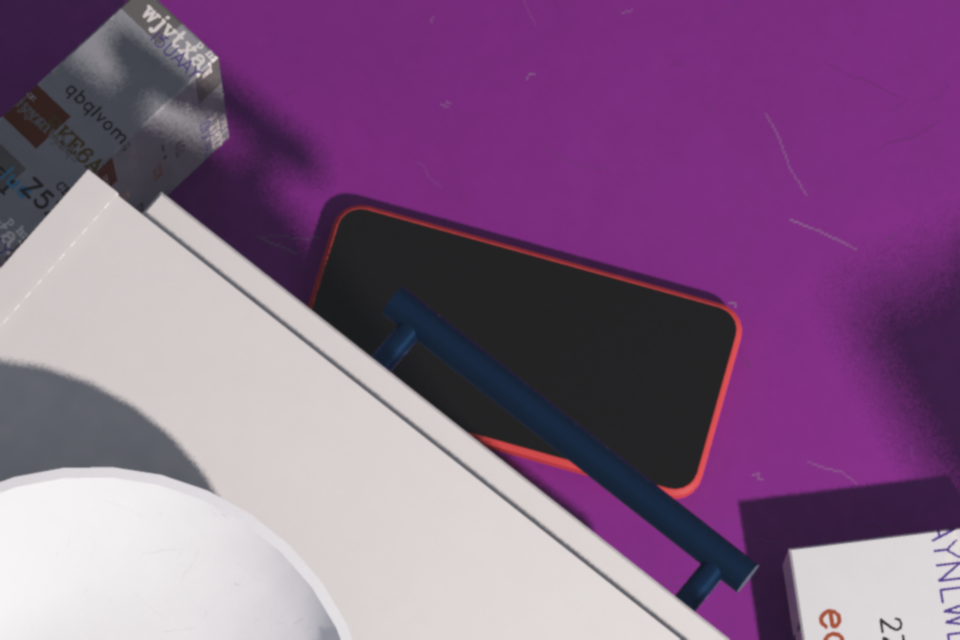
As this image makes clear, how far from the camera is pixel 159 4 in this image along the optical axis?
4.712ft

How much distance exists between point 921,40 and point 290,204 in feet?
0.78

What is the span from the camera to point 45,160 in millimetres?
1420

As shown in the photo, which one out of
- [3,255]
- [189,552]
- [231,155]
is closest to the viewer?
[189,552]

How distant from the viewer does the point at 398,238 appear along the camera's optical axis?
149.5cm

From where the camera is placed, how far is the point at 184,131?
1465 millimetres

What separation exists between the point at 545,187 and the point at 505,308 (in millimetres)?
51

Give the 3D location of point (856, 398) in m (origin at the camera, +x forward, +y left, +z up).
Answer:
(1.489, -0.134, -0.028)

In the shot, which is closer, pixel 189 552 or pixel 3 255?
pixel 189 552

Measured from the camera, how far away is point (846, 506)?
4.848 ft

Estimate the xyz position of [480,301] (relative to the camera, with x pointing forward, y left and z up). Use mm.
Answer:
(1489, 0, 7)

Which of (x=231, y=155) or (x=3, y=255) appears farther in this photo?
(x=231, y=155)

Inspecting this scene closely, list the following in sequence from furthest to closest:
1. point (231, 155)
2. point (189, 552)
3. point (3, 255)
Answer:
point (231, 155) > point (3, 255) > point (189, 552)

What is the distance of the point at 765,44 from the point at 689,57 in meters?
0.03

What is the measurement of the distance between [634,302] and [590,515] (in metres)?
0.08

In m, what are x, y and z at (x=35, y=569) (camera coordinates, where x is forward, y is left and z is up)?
(1.183, 0.126, -0.071)

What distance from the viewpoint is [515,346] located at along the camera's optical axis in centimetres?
148.4

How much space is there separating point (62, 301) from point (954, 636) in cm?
37.7

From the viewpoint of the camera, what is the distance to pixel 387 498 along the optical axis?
1.20 meters

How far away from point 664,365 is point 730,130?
95 mm

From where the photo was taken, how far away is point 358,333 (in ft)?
4.87

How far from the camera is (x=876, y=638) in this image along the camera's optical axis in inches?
56.57
